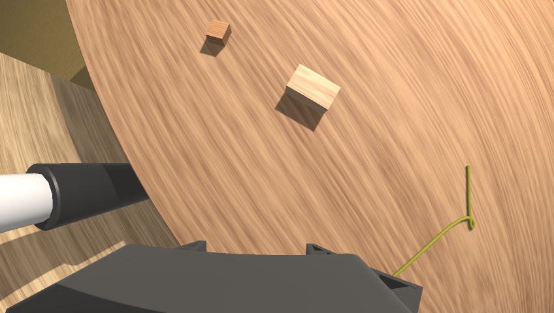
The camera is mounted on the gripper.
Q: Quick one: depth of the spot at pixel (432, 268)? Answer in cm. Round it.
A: approximately 27cm
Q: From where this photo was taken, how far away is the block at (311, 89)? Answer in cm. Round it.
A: approximately 24cm
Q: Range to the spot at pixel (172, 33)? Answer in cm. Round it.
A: approximately 27cm
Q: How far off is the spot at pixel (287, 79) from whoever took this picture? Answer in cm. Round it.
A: approximately 27cm
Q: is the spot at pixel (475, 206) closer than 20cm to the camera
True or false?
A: false
